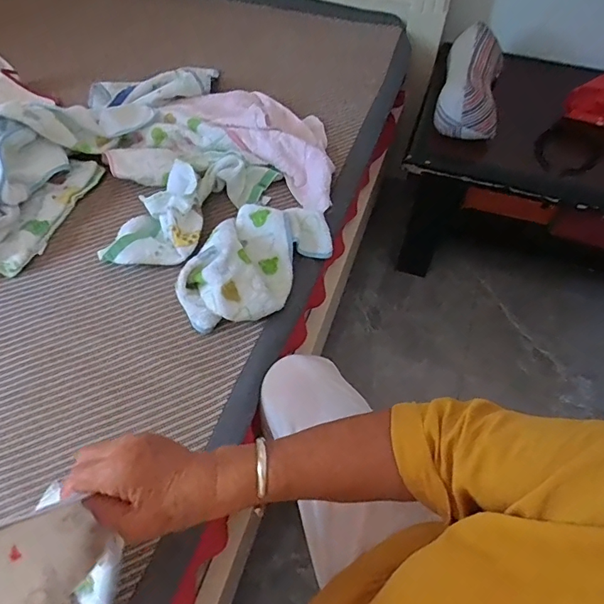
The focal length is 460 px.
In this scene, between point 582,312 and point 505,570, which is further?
point 582,312

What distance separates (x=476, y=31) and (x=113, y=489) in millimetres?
1103

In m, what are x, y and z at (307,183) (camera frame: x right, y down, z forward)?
(0.009, -0.200, 0.772)

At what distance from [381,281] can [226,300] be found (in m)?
0.773

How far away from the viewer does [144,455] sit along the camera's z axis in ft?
1.123

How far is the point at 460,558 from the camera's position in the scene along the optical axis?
0.296 metres

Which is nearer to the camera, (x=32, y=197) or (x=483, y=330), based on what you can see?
(x=32, y=197)

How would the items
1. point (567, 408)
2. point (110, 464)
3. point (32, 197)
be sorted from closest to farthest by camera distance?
point (110, 464)
point (32, 197)
point (567, 408)

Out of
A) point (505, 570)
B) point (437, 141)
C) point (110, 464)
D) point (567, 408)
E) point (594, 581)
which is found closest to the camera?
point (594, 581)

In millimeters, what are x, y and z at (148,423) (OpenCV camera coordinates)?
(-188, 149, 561)

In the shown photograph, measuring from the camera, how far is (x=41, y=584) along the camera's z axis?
276mm

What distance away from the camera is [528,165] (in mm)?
879

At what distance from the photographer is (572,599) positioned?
23.0cm

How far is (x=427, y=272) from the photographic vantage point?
1.226 m

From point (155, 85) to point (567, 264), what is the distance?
1.045 metres

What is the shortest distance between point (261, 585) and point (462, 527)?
2.158 feet

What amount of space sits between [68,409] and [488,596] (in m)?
0.515

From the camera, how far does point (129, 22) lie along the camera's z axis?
1.315m

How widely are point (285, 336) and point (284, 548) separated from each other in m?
0.462

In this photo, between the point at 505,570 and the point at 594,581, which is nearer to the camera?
the point at 594,581

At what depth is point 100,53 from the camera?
136.0cm

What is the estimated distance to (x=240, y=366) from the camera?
1.952ft

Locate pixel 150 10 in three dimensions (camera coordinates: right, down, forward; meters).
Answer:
(-0.429, -0.823, 1.292)
